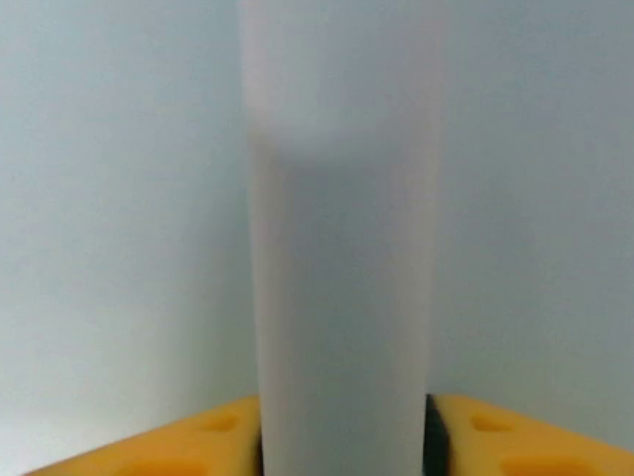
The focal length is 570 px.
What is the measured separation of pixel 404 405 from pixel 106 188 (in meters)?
0.060

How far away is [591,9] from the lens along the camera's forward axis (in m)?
0.084

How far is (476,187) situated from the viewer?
9.0 centimetres

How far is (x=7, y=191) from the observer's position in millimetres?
97

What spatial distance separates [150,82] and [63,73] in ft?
0.047

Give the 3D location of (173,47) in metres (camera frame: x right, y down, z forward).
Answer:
(-0.023, -0.030, 0.091)

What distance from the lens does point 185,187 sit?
0.310 feet

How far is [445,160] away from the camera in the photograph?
90mm

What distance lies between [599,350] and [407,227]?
0.054 meters

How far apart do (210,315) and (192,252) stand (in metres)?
0.011

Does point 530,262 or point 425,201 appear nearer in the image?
point 425,201

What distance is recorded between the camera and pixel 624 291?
91 millimetres

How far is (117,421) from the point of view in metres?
0.103

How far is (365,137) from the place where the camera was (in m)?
0.055

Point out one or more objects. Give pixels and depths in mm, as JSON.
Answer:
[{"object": "sheet", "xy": [106, 216], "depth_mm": 97}]

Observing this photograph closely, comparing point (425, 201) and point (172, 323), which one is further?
point (172, 323)

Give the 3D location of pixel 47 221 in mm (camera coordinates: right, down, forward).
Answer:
(-45, -3, 98)
